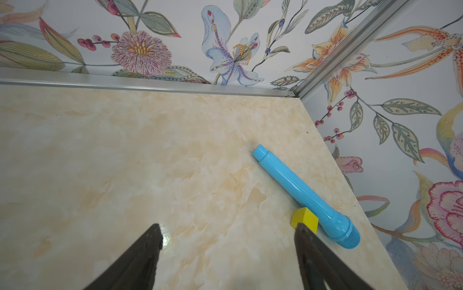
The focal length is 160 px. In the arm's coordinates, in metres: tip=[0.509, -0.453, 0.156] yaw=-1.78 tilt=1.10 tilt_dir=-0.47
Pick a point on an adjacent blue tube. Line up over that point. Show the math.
Adjacent blue tube: pixel (300, 191)
Spot straight below the gripper: (179, 244)
Offset right in the image ≈ 0.194 m
Offset up in the image ≈ 0.077 m
Image right, in the arm's axes = (cos(yaw), sin(yaw)) = (cos(-1.78), sin(-1.78)) = (-0.208, -0.978)
Image up, in the arm's axes = (-sin(yaw), cos(yaw)) = (0.978, -0.208)
Move = offset right · image right + offset up · image up = 0.194 · (-0.208, -0.978) + 0.077 · (0.978, -0.208) = (0.035, -0.206) m
Goal = tip + move = (0.509, -0.453) + (0.035, -0.206) = (0.544, -0.659) m
Distance to move = √(0.035² + (-0.206)²) = 0.209 m
Already lined up (within 0.02 m)? 0.209 ≥ 0.02, so no
